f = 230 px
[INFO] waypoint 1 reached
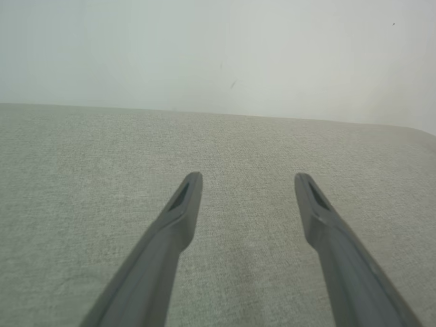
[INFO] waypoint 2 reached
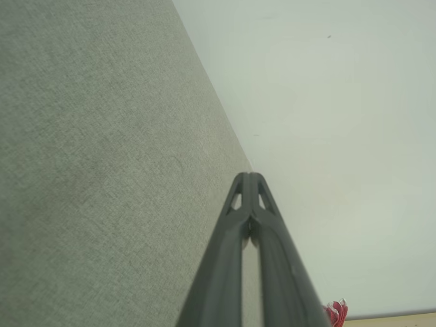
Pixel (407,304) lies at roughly 38.6 inches from the camera.
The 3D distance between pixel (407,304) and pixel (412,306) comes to 0.9 inches.
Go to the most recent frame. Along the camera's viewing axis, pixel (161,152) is 8.8 inches out.
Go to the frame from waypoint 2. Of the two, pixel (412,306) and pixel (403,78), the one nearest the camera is pixel (403,78).
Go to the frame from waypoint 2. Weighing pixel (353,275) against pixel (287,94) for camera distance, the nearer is pixel (287,94).
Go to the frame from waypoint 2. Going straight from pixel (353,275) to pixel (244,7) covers 42.4 inches.
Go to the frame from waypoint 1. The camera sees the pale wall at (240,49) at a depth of 19.0 inches.
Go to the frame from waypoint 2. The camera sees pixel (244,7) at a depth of 20.0 inches.
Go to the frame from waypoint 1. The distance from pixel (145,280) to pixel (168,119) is 10.3 inches.
